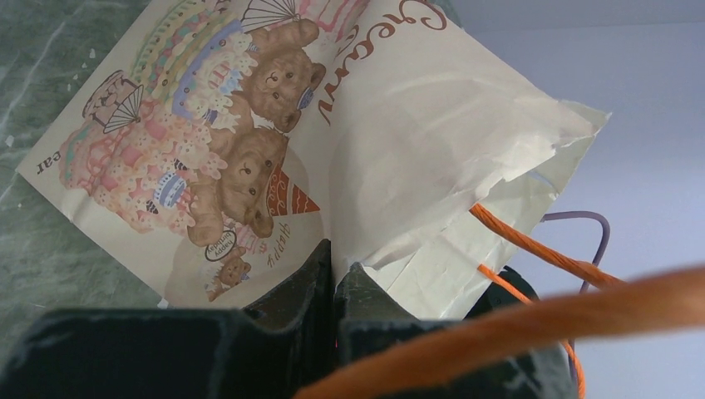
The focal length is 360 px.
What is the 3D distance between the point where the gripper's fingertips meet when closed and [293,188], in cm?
4.9

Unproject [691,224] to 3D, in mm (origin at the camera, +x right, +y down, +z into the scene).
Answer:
(605, 40, 631)

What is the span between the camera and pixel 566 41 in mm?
765

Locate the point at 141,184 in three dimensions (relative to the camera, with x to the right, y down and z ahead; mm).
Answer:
(-127, -10, 217)

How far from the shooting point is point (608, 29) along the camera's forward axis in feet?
2.377

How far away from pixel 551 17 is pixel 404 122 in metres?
0.792

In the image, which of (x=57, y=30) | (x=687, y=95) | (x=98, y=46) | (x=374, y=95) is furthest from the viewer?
(x=687, y=95)

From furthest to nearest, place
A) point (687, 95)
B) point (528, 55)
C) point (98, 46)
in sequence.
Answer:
point (528, 55) → point (687, 95) → point (98, 46)

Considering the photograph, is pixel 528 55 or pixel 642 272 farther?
pixel 528 55

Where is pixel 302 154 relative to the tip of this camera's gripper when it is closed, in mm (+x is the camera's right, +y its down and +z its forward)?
(-19, -42, 35)

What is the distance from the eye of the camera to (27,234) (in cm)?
25.5

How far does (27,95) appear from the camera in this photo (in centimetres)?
23.9

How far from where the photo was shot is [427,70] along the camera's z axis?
0.530 ft

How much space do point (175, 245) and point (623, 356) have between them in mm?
812

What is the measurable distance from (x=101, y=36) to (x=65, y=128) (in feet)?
0.250

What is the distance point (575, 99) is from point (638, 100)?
106 mm

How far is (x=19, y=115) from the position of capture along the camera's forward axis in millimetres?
238

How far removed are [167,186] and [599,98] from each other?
825mm

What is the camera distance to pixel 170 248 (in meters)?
0.204

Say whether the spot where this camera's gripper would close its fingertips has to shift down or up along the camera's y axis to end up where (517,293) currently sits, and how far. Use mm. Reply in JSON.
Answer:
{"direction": "down", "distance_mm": 67}

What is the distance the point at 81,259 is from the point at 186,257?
0.505 feet

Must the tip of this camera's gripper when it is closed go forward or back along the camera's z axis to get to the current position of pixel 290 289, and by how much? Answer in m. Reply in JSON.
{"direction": "back", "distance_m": 0.057}

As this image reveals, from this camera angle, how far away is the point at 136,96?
0.775 feet

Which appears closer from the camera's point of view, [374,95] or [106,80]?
[374,95]

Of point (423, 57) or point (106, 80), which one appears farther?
point (106, 80)

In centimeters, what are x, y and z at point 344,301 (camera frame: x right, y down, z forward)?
(-0.2, 2.3, 8.3)

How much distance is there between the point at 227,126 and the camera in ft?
0.680
